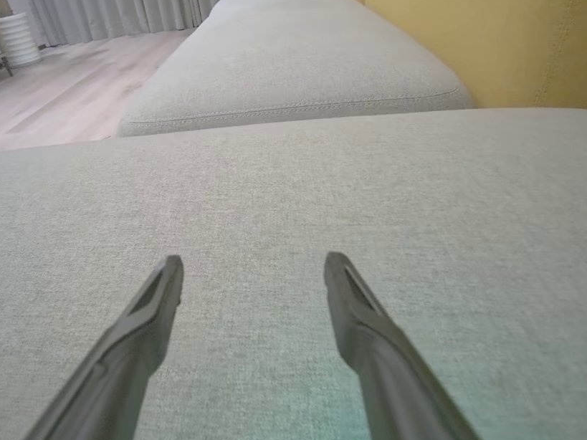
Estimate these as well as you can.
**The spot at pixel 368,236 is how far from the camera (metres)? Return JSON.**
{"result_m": 0.202}

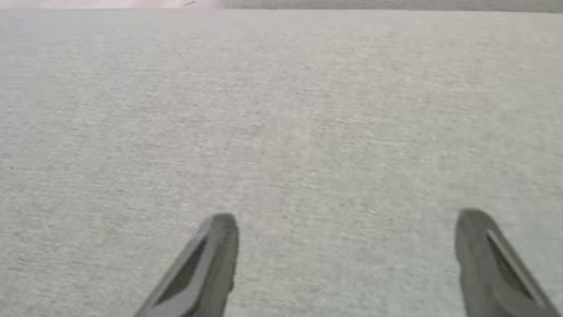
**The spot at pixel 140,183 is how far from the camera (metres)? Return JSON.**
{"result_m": 0.222}

